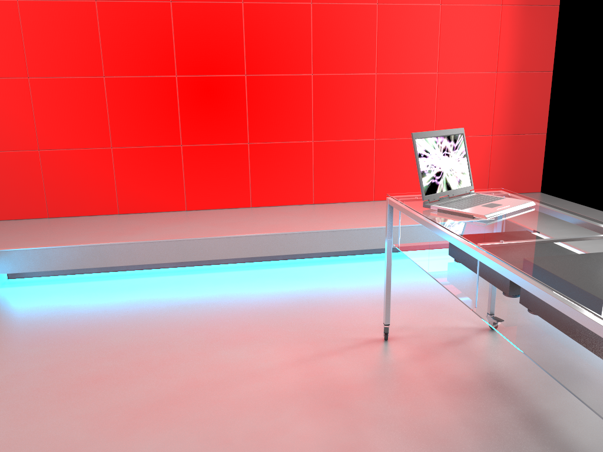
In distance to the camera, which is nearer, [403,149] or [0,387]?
[0,387]

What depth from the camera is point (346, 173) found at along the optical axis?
164 inches

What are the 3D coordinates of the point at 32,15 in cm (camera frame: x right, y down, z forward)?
(-181, -142, 352)

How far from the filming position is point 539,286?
1.24 metres

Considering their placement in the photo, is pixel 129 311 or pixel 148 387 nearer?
pixel 148 387

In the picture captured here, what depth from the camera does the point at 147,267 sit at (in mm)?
3471

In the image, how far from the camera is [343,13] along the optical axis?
3858 mm

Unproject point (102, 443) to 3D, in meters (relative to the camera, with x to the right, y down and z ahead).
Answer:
(-0.67, 0.73, 1.75)

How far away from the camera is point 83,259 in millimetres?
3188

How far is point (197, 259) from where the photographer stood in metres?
3.31

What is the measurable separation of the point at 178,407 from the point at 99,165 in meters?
2.42

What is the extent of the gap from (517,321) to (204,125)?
2.92 meters

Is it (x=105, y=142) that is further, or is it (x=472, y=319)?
(x=105, y=142)

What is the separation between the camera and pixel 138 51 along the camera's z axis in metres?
3.69

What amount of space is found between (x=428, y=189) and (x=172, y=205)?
2.47 metres

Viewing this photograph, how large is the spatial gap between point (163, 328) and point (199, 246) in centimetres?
79

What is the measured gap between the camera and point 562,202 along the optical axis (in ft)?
13.5

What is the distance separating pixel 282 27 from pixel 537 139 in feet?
7.58

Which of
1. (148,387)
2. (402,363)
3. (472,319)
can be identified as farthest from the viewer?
(472,319)

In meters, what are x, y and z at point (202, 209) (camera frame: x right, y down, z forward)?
(-0.77, -0.13, 4.04)

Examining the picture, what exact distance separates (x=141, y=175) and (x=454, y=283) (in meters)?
2.77

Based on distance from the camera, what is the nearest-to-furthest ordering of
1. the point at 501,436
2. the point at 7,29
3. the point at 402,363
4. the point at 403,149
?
the point at 501,436 < the point at 402,363 < the point at 7,29 < the point at 403,149

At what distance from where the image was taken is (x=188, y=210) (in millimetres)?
4023
